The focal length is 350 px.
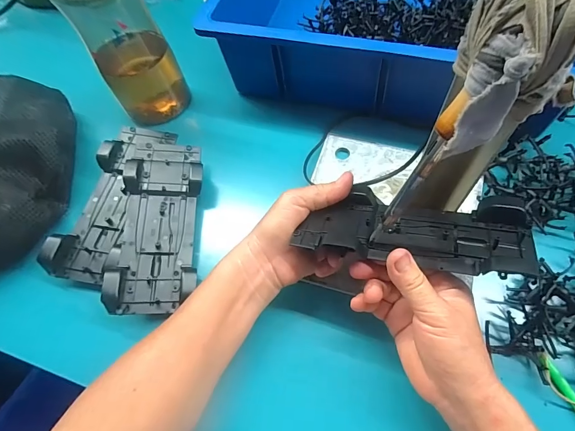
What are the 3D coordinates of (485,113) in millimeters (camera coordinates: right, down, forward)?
(110, -57, 182)

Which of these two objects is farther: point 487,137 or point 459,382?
point 459,382

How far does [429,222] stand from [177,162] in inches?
11.39

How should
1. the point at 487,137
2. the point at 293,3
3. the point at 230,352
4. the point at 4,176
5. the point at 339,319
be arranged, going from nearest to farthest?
the point at 487,137 → the point at 230,352 → the point at 339,319 → the point at 4,176 → the point at 293,3

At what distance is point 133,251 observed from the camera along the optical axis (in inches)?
14.55

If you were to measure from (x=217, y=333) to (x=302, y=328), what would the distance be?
0.293 ft

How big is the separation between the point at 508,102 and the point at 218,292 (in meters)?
0.254

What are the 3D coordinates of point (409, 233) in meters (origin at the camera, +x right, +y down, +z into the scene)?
(0.106, 0.015, 0.289)

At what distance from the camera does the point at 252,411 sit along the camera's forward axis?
0.318 m

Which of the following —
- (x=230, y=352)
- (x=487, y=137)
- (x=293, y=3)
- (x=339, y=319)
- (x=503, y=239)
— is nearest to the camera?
(x=487, y=137)

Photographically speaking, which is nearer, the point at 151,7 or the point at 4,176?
the point at 4,176

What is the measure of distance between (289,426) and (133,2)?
0.518 m

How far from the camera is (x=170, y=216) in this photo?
0.394 metres

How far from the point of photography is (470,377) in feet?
0.757

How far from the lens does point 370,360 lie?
1.077 ft

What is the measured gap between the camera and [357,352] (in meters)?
0.334

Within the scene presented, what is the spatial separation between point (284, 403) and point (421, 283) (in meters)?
0.177

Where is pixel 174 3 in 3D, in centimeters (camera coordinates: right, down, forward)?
(-19.6, -37.2, 62.9)

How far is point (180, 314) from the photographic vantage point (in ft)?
0.991

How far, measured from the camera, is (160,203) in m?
0.398

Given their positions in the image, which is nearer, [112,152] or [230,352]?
[230,352]

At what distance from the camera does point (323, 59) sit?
15.72 inches

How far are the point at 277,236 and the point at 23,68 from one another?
2.129ft
